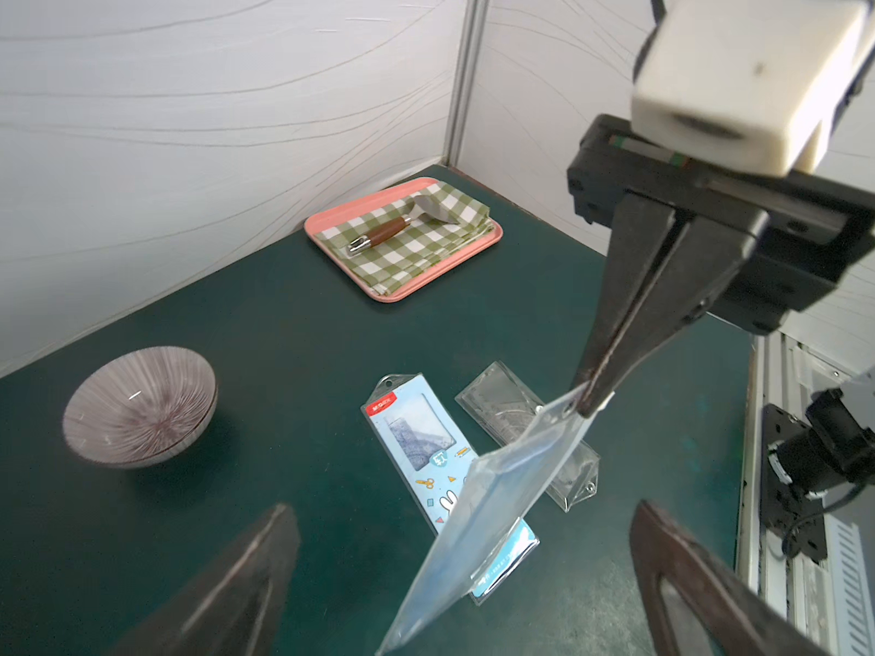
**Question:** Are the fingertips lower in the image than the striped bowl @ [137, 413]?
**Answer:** yes

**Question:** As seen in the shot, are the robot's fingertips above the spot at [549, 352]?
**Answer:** no

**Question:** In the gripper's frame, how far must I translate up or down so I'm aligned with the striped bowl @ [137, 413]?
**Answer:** down: 5.9 inches

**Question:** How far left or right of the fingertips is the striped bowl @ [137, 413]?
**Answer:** left: 12.3 inches

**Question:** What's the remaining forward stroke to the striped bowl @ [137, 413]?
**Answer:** approx. 8.5 inches

